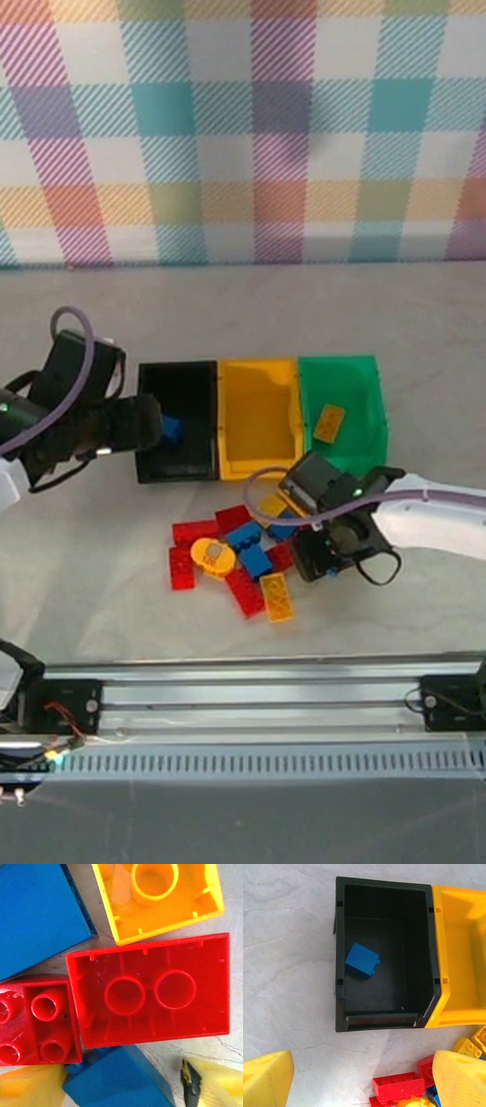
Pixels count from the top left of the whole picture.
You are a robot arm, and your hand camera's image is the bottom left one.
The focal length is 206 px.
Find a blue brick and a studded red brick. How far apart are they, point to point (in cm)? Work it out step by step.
Blue brick: pixel (123, 1080), depth ≈ 8.2 cm
Studded red brick: pixel (13, 1021), depth ≈ 7.3 cm
Gap in the image plane ≈ 4.6 cm
Depth gap = 8.2 - 7.3 = 0.9 cm
Distance = √(gap in the image plane² + depth gap²) = √(4.6² + 0.9²) = 4.7 cm
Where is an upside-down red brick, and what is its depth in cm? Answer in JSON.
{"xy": [149, 990], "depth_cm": 6.8}
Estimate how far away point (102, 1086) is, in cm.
8.3
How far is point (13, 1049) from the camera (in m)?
0.075
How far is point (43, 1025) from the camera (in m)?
0.075
